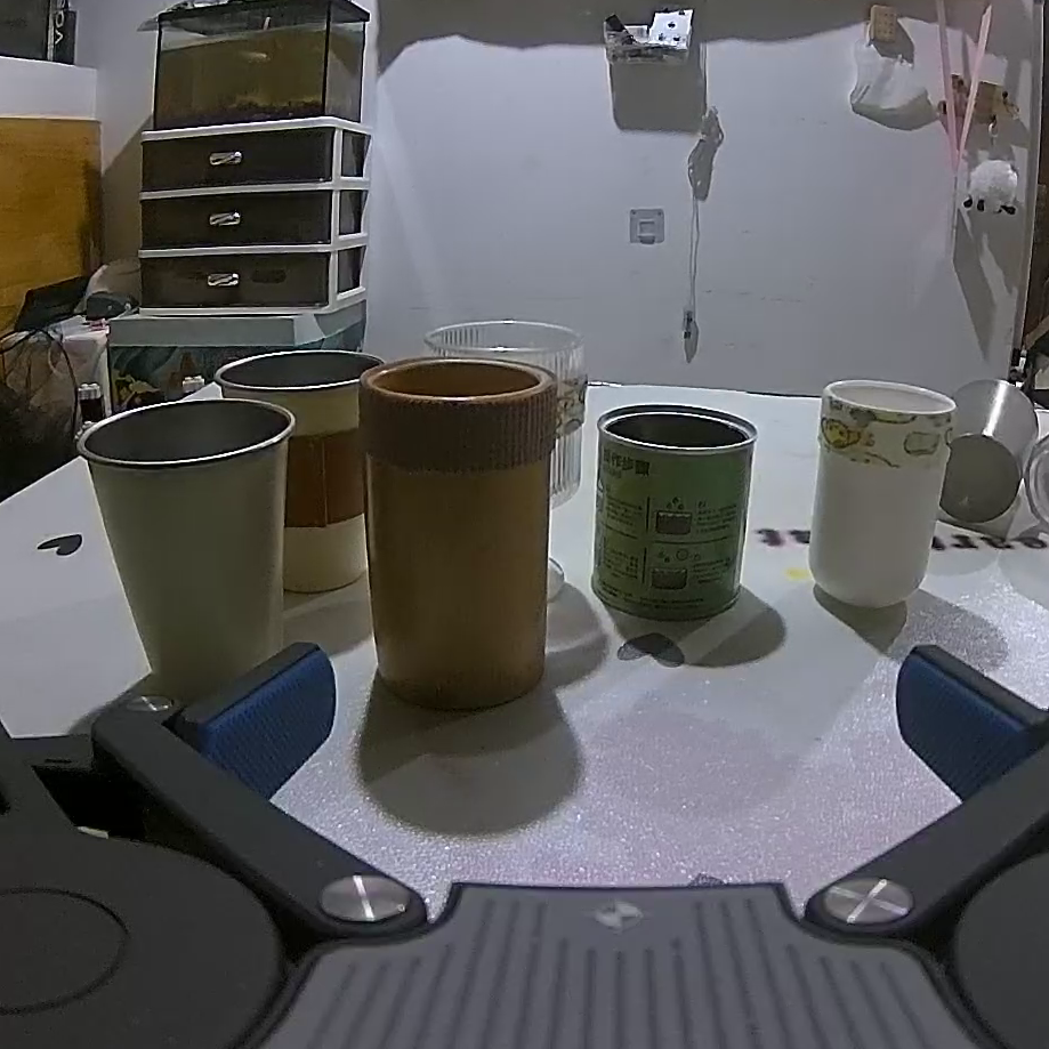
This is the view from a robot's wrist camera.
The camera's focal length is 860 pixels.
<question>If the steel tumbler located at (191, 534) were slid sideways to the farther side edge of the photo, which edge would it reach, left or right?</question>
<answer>right</answer>
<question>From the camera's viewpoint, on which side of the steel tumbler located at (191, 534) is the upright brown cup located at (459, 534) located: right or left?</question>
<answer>right</answer>
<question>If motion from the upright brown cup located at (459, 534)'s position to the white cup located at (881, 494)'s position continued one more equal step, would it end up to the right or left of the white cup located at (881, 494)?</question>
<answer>right</answer>
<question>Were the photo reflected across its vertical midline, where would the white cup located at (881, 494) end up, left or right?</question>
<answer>left</answer>
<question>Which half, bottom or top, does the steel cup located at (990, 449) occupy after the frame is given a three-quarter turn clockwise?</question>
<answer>top</answer>
